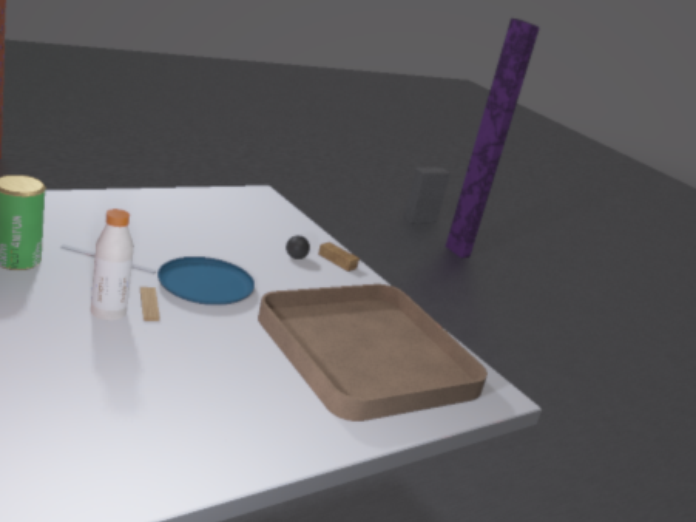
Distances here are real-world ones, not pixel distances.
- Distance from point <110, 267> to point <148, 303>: 4.0in
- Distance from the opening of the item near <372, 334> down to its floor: 1.1in
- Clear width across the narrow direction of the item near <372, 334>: 9.5in
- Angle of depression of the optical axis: 24 deg
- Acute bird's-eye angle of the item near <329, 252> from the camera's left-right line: 41 deg
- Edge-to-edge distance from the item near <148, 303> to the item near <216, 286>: 0.3in
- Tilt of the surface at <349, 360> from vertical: 90 deg
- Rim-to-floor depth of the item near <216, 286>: 0.4in
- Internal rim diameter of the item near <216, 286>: 5.6in
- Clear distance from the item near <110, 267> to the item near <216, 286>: 2.8in
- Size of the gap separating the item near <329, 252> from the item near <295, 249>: 1.1in
